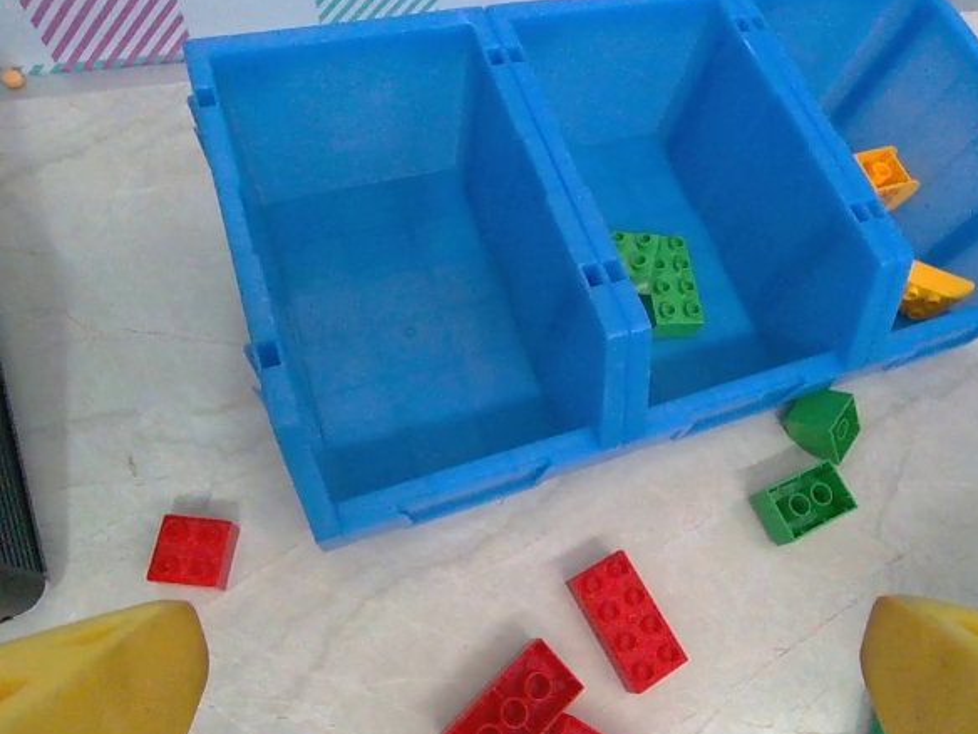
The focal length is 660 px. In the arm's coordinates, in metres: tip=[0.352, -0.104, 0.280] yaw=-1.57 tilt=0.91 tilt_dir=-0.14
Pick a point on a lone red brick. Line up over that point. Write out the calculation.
Lone red brick: at (191, 550)
Where the gripper would land: (439, 679)
Offset right in the picture ≈ -0.122 m
Offset up in the picture ≈ 0.056 m
Picture right, in the arm's axes = (cos(yaw), sin(yaw)) = (cos(-1.57), sin(-1.57)) = (0.001, -1.000)
Picture up, in the arm's axes = (-sin(yaw), cos(yaw)) = (1.000, 0.001)
Move = offset right * picture right + offset up * picture up = -0.122 * (0.001, -1.000) + 0.056 * (1.000, 0.001) = (0.056, 0.122) m
Target = tip + move = (0.352, -0.104) + (0.056, 0.122) = (0.408, 0.018) m
Distance to move = sqrt(0.056^2 + 0.122^2) = 0.134 m
Lined up already (within 0.02 m)? 0.134 >= 0.02, so no
